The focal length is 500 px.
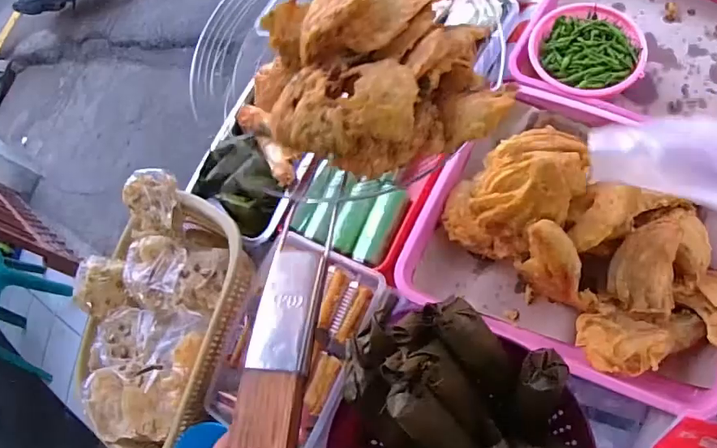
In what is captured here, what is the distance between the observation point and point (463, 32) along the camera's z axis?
366 mm

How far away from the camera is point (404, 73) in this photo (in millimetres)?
330

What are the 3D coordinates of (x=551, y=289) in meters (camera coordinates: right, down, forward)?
(0.185, 0.062, 0.452)

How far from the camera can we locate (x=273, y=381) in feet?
0.80

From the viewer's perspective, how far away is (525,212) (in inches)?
17.78

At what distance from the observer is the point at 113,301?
0.64m

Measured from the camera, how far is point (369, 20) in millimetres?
365

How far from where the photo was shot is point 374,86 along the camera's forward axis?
0.33 meters

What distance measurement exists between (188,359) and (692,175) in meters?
0.56

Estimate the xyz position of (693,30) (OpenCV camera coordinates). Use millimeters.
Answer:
(413, -275, 513)

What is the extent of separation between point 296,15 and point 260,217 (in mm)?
277

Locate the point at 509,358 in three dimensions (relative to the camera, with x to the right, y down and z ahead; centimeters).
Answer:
(12.1, 11.0, 38.3)

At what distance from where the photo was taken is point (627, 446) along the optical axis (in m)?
0.40

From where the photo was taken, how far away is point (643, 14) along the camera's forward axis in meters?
0.55
